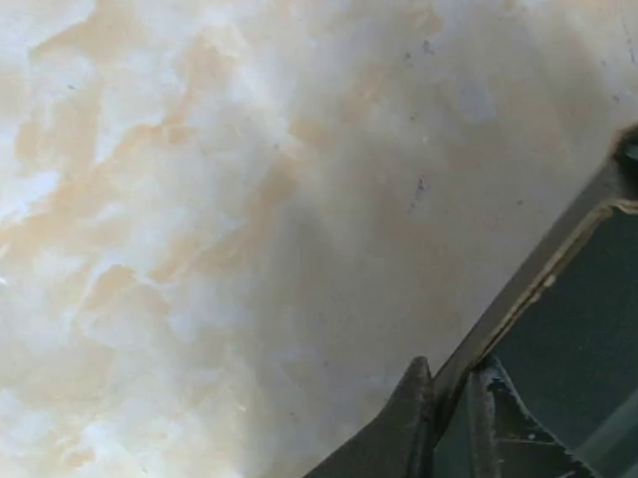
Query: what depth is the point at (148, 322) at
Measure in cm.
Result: ~19.9cm
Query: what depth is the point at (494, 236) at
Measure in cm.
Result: ~22.0cm
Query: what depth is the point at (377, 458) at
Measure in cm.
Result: ~9.1cm
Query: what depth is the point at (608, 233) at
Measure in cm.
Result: ~14.4cm
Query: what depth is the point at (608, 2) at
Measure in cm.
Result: ~22.1cm
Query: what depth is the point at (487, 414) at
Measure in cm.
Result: ~10.6cm
